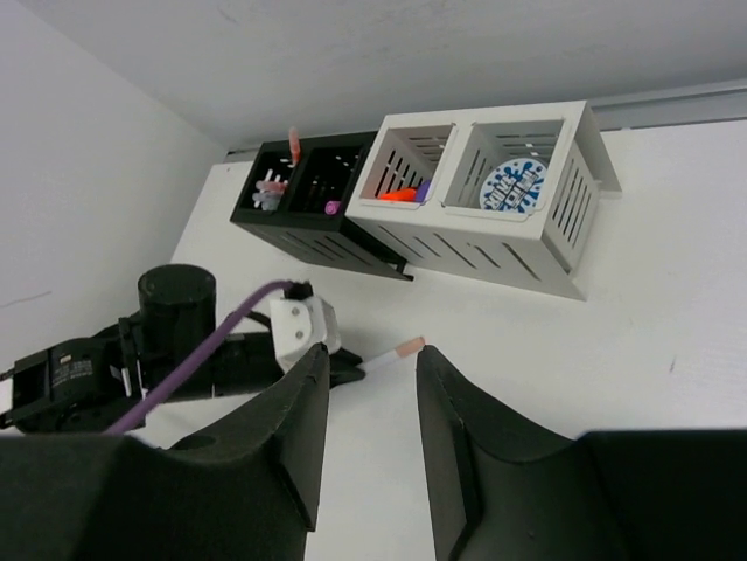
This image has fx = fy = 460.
how far r the fingers from the jar seen at (511, 186)
262 millimeters
